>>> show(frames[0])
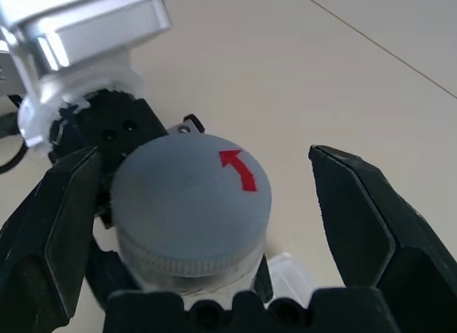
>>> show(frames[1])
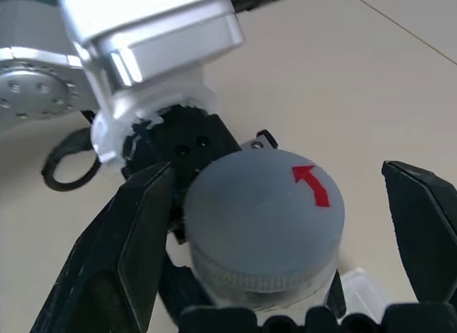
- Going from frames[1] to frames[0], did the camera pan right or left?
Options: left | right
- right
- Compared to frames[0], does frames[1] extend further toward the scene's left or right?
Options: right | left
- left
